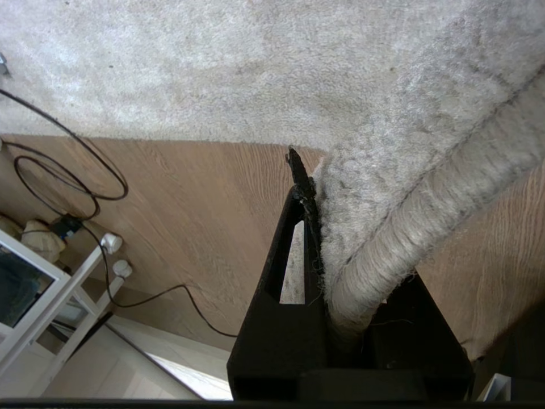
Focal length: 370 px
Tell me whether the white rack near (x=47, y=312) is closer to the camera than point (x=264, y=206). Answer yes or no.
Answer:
No.
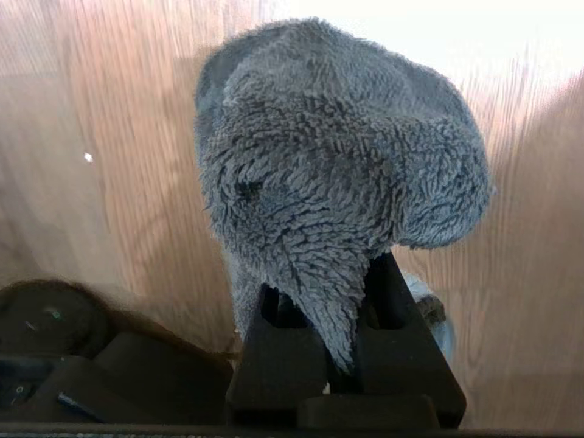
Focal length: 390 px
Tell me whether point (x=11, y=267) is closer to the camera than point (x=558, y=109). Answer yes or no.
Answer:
No.
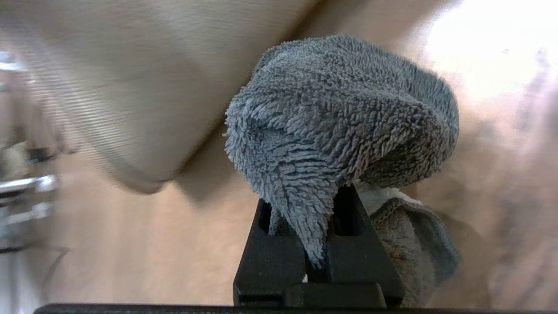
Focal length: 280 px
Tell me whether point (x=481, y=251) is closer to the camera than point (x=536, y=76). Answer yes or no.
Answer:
No.
